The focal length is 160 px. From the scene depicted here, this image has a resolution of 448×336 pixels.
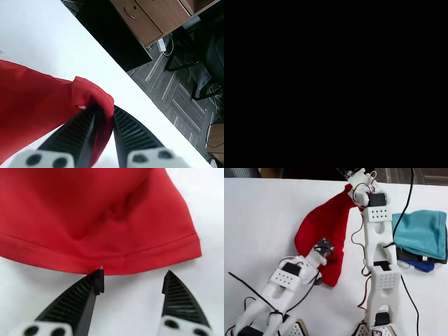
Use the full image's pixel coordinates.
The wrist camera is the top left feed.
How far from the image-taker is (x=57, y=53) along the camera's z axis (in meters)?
0.289

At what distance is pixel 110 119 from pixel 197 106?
1826mm

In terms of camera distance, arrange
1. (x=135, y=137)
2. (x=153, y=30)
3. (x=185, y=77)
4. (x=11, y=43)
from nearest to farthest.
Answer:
1. (x=135, y=137)
2. (x=11, y=43)
3. (x=153, y=30)
4. (x=185, y=77)

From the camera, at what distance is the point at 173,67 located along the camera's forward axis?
166.8cm

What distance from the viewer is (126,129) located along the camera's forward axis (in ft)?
0.323

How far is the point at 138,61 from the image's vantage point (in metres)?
1.034

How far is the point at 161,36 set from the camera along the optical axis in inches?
43.26

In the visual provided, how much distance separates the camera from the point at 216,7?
4.787 ft

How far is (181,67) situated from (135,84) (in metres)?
1.265

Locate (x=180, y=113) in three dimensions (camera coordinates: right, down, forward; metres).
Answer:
(0.650, 0.276, 1.509)

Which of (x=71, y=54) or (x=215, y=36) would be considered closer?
(x=71, y=54)

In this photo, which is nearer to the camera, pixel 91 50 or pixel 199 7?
pixel 91 50

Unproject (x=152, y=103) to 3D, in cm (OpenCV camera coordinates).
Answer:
(9.5, 4.6, 36.9)

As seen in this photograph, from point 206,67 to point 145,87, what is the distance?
55.5cm

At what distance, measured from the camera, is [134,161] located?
2.80 inches

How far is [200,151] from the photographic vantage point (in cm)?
149.0

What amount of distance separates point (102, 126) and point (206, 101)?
2.017 meters
